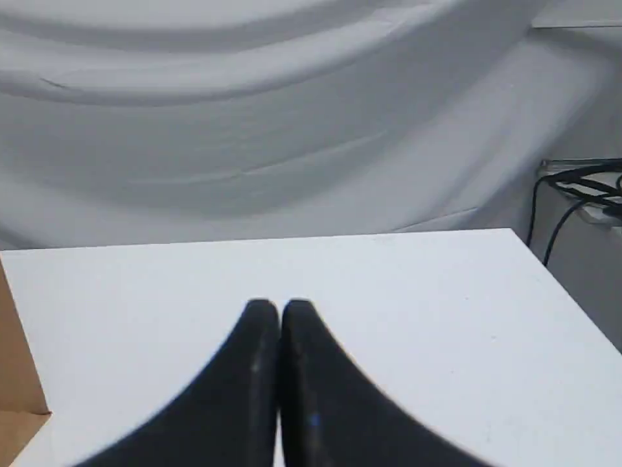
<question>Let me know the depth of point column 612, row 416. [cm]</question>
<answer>43.8cm</answer>
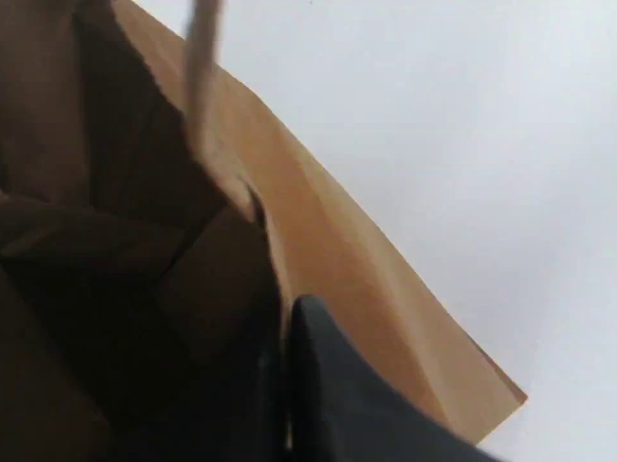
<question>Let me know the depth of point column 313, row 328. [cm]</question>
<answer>10.0cm</answer>
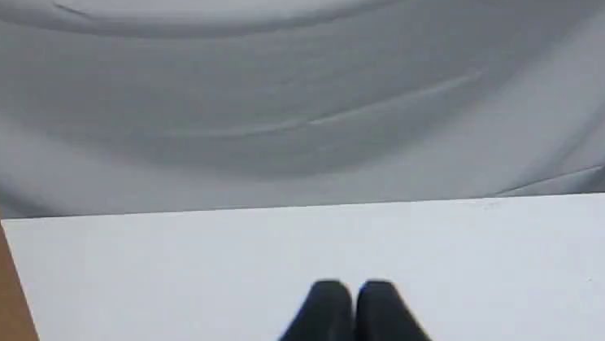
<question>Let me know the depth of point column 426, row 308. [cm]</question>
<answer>54.2cm</answer>
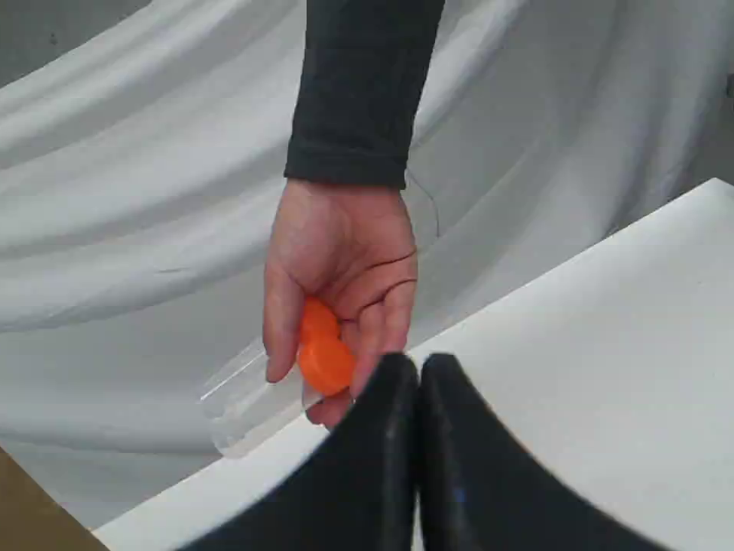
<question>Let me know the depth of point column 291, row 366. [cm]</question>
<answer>36.2cm</answer>
